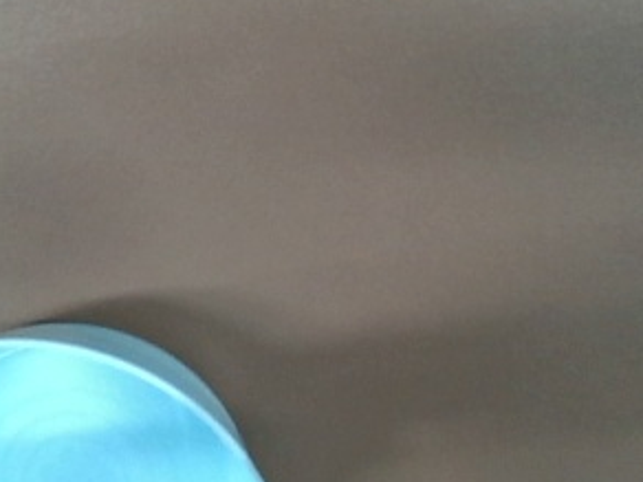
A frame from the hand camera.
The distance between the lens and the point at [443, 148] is 221mm.
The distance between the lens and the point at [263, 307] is 228mm.
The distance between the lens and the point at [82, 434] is 231mm.
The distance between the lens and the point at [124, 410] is 230mm.
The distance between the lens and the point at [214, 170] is 218mm.
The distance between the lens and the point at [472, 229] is 227mm.
